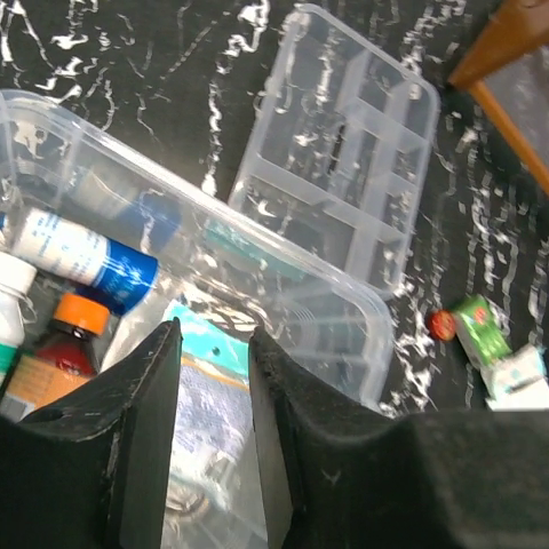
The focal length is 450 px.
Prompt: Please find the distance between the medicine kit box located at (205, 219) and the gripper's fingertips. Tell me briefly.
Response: The fingertips are 7.3 centimetres from the medicine kit box located at (205, 219).

